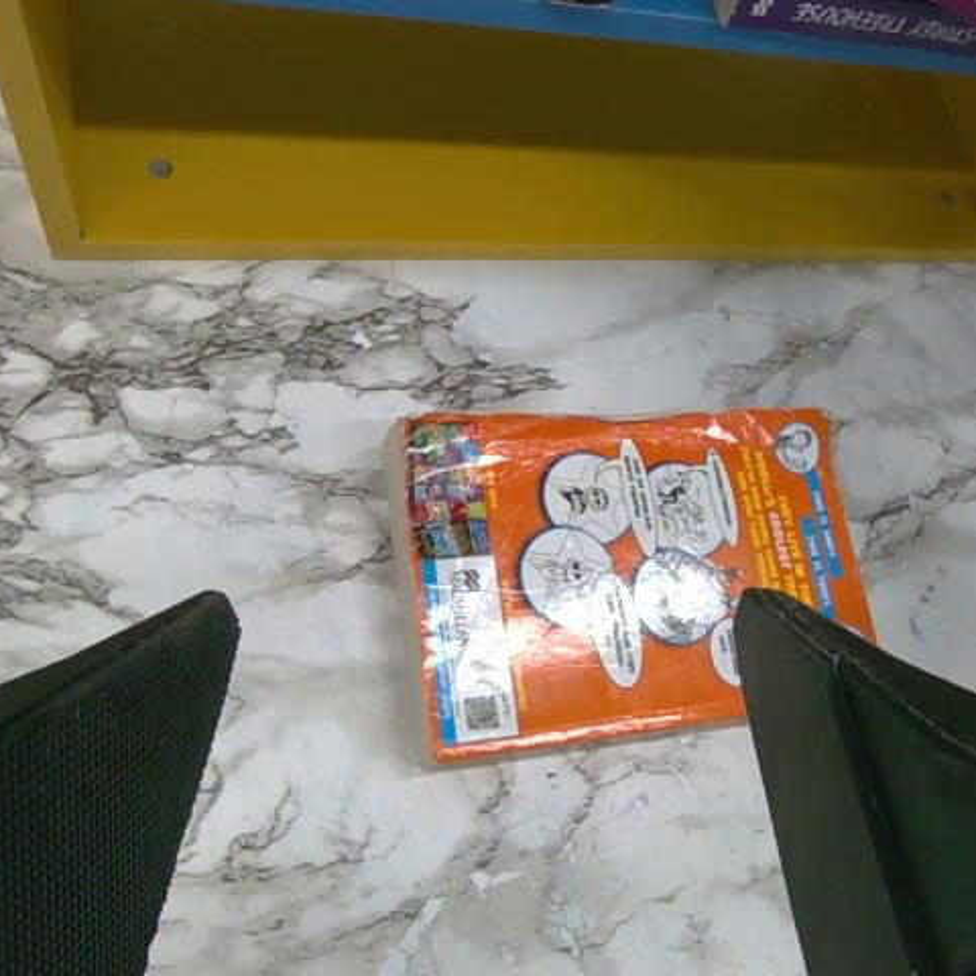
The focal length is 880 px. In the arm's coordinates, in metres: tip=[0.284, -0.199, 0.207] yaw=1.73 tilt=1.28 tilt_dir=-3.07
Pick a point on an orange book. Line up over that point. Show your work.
Orange book: at (623, 580)
Going straight down, the gripper lands at: (346, 745)
Offset right in the image ≈ 0.100 m
Offset up in the image ≈ 0.064 m
Image right, in the arm's axes = (cos(yaw), sin(yaw)) = (cos(1.73), sin(1.73)) = (-0.159, 0.987)
Image up, in the arm's axes = (-sin(yaw), cos(yaw)) = (-0.987, -0.159)
Move = offset right * image right + offset up * image up = 0.100 * (-0.159, 0.987) + 0.064 * (-0.987, -0.159) = (-0.079, 0.089) m
Target = tip + move = (0.284, -0.199) + (-0.079, 0.089) = (0.205, -0.110) m
Length of the move = sqrt((-0.079)^2 + 0.089^2) = 0.119 m
Lined up before the move (within 0.02 m)? 0.119 >= 0.02, so no
